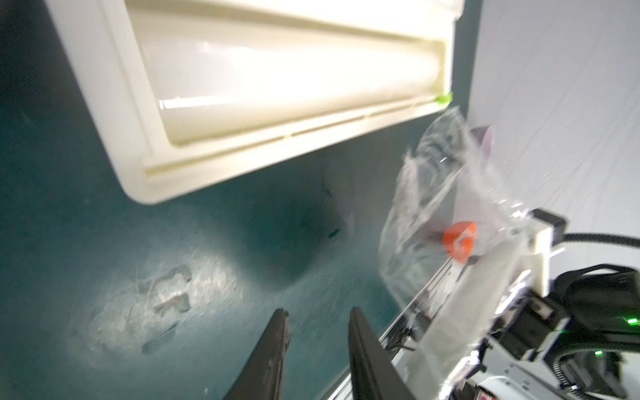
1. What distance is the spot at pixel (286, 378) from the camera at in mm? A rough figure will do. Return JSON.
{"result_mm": 284}
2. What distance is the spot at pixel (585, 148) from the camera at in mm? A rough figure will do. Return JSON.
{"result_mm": 491}
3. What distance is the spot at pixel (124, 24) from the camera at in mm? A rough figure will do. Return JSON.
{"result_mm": 77}
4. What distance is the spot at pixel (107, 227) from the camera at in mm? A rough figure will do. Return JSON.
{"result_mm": 139}
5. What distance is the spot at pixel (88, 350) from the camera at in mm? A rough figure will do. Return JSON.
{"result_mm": 145}
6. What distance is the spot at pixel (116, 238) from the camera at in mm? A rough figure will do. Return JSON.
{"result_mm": 143}
